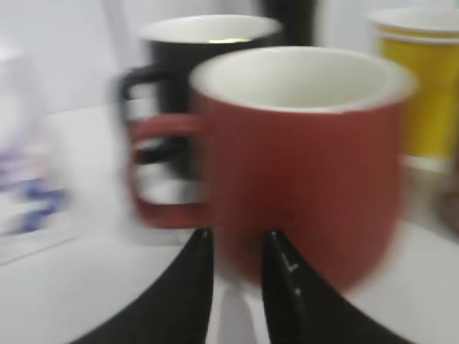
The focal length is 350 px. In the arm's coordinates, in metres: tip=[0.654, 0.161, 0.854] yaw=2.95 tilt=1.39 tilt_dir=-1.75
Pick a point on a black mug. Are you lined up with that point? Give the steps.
Black mug: pixel (181, 43)
Going straight down, the gripper lands at: (238, 318)
Gap right in the picture ≈ -0.027 m
Gap up in the picture ≈ 0.101 m
Picture right, in the arm's axes = (cos(yaw), sin(yaw)) = (cos(2.95), sin(2.95)) = (-0.982, 0.190)
Picture up, in the arm's axes = (-sin(yaw), cos(yaw)) = (-0.190, -0.982)
Move = gap right × picture right + gap up × picture up = -0.027 × (-0.982, 0.190) + 0.101 × (-0.190, -0.982) = (0.007, -0.104) m
Goal = tip + move = (0.654, 0.161) + (0.007, -0.104) = (0.661, 0.057) m
Distance to move = √(0.007² + (-0.104)²) = 0.104 m
Lined up (within 0.02 m)? 0.104 ≥ 0.02, so no
